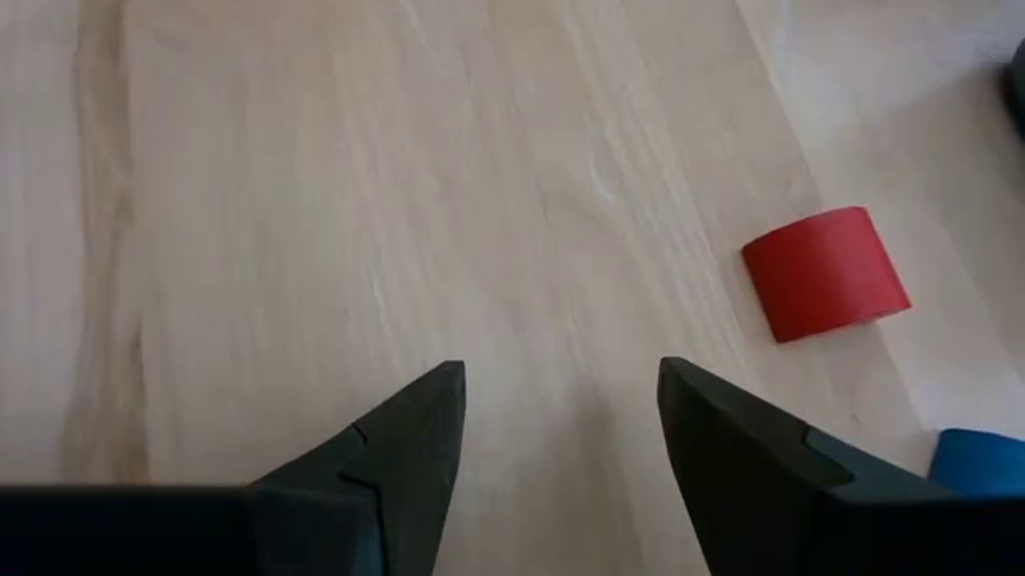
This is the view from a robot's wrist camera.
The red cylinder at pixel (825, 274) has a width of 3.4 centimetres.
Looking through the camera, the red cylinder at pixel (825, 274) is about 13.2 centimetres away.
